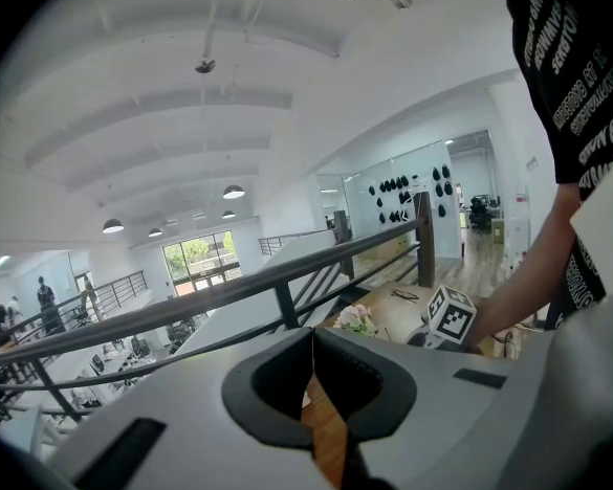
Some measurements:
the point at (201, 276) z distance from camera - 228.2 in
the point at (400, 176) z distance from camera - 127.7 in
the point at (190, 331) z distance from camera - 223.6 in
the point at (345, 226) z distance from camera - 105.8 in
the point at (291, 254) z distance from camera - 91.7 in
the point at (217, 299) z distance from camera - 19.9 in
